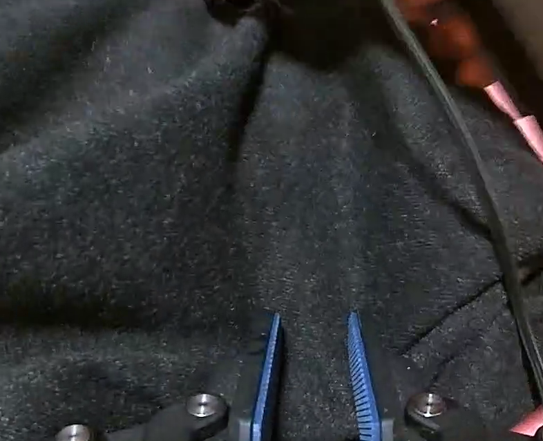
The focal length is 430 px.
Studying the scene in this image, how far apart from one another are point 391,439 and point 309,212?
8.2 cm

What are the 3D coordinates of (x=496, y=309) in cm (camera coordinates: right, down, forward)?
(6.9, 2.8, 11.6)

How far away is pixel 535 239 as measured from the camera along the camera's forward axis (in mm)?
116

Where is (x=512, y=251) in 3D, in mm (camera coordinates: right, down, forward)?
(73, 10, 115)

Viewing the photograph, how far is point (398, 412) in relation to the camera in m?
0.079

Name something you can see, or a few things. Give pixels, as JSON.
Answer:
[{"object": "black cable", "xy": [468, 146]}]

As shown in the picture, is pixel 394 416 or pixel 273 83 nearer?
pixel 394 416

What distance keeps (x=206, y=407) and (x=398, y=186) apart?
0.299 ft

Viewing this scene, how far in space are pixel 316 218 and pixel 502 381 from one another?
7.9cm

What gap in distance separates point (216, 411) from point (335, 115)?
0.112 metres

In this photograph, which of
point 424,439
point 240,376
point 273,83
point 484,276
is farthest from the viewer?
point 273,83

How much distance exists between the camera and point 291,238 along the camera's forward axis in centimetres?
13.7

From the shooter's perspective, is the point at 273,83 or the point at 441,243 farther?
the point at 273,83

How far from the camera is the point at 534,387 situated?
0.343 feet

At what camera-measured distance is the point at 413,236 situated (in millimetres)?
127

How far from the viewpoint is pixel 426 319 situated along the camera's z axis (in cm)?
11.9

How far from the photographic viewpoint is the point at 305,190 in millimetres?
142

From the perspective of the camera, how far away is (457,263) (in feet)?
0.395
